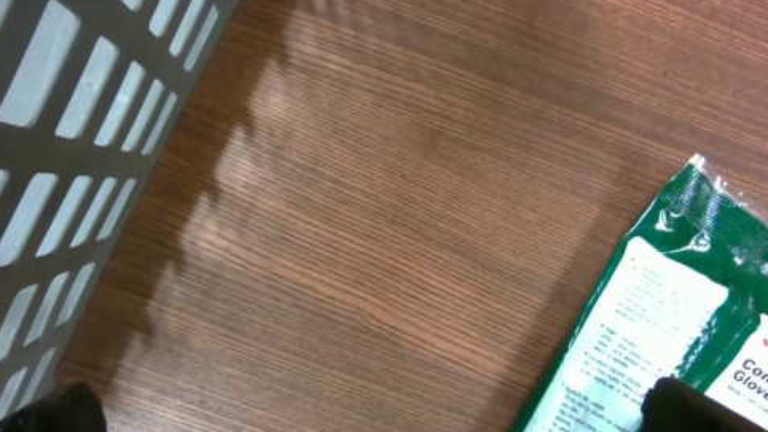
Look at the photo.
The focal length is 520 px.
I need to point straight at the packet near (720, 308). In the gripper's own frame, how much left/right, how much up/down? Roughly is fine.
Right 7in, down 3in.

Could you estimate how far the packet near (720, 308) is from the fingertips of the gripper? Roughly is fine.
9in.

